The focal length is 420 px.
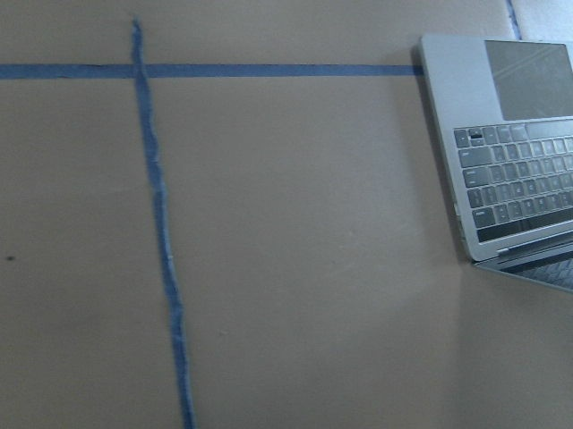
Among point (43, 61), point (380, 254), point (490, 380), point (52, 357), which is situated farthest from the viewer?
point (490, 380)

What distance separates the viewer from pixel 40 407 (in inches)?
9.09

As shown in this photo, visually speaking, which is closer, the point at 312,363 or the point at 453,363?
the point at 312,363

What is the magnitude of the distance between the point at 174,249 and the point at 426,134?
0.803ft

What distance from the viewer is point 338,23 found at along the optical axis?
0.358 m

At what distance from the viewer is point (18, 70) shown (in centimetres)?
25.4

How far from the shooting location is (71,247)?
0.821 feet

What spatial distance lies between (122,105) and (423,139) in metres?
0.251

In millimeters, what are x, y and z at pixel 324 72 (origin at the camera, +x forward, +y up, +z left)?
(344, 119, -31)

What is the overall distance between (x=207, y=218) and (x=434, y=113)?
0.231 m

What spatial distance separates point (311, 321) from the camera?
0.995 ft

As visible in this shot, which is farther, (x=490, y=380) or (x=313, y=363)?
(x=490, y=380)

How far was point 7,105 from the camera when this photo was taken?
249 mm

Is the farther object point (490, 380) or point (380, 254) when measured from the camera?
point (490, 380)

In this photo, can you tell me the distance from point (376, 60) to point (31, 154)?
0.279 meters

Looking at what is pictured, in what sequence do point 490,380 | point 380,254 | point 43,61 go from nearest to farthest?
point 43,61, point 380,254, point 490,380

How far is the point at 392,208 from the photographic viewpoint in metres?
0.348

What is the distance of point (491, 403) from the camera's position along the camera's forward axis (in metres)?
0.356

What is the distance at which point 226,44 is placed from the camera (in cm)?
31.3

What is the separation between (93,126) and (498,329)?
0.367 m

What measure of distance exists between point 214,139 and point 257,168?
1.45 inches

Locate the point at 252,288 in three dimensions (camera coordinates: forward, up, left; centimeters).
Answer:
(29.0, -5.0, 2.4)

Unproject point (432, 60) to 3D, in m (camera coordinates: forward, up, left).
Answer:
(0.384, 0.145, -0.135)
